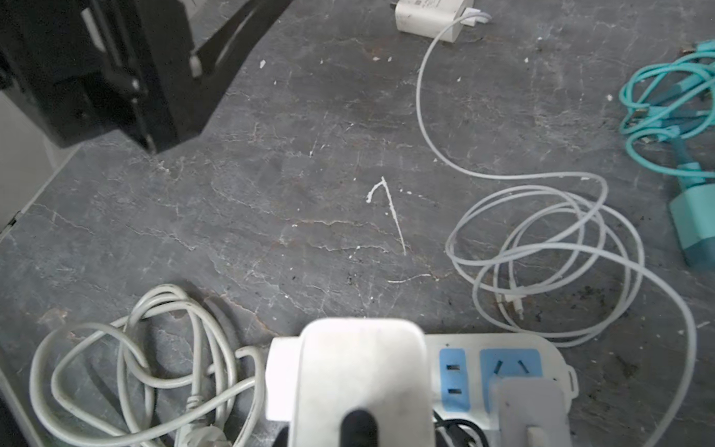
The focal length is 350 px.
dist the spot at <370, 125> to the white plug at <361, 382>	0.277 m
line length the spot at <576, 207> to the spot at <505, 276>	0.070 m
the white plug at <361, 382> camera range	0.077 m
